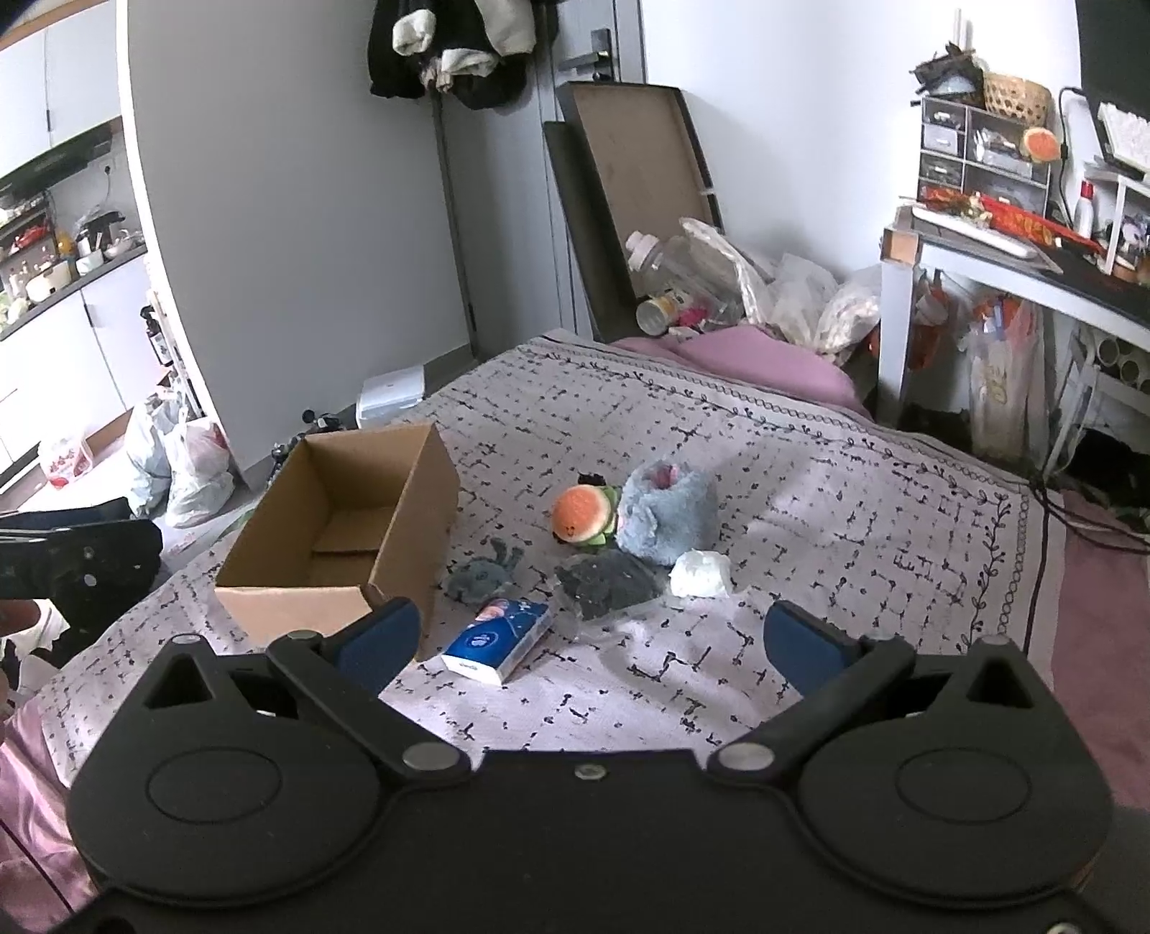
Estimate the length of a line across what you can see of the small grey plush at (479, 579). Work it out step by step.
Actual size ~ 7.1 cm
Edges: (455, 600), (518, 547)
Apparent size = sqrt((518 - 455)**2 + (600 - 547)**2) = 82 px
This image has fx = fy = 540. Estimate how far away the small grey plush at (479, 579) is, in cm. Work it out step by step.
Distance = focal length * actual size / apparent size = 540 * 7.1 / 82 = 46.8 cm
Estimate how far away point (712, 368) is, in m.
0.738
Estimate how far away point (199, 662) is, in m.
0.066
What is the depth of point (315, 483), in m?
0.511
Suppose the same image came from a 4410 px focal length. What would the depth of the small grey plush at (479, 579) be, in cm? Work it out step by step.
Distance = focal length * actual size / apparent size = 4410 * 7.1 / 82 = 381.8 cm
